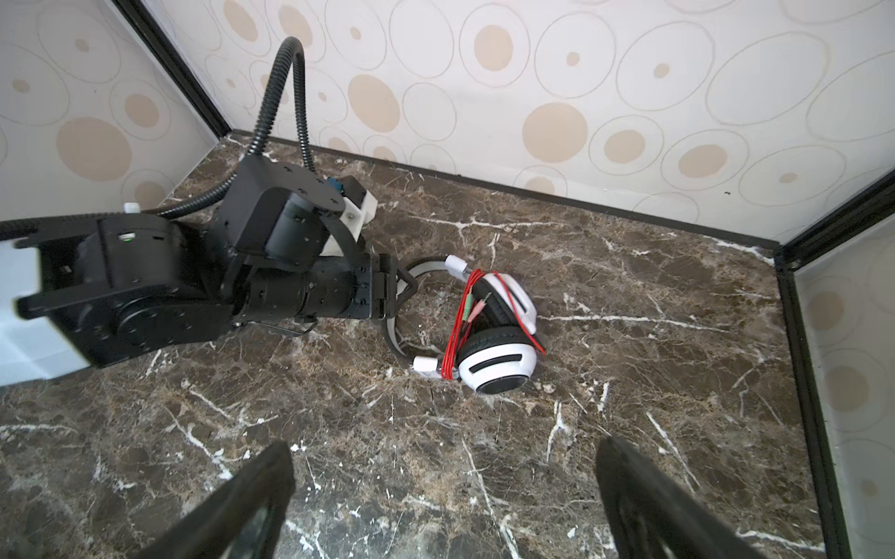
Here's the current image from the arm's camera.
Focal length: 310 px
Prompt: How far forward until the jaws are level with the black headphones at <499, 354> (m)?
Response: Around 0.189m

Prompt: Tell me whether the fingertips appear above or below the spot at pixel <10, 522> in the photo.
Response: Above

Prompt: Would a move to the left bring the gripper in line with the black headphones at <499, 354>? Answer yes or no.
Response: No

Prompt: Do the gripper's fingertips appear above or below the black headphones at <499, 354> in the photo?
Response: Below

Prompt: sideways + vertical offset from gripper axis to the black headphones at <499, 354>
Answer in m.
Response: Right: 0.056m, then down: 0.123m

